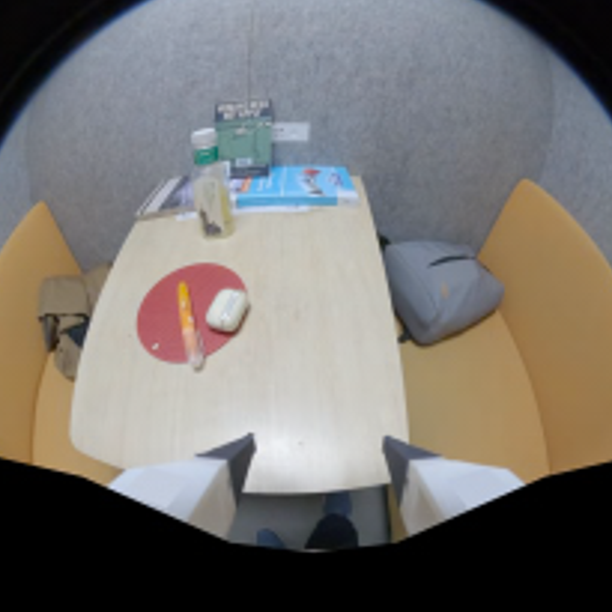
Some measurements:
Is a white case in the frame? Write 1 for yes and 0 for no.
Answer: 1
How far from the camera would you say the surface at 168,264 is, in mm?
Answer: ~406 mm
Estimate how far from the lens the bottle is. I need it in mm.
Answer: ~378 mm
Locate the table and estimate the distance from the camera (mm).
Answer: 300,386, 279 mm
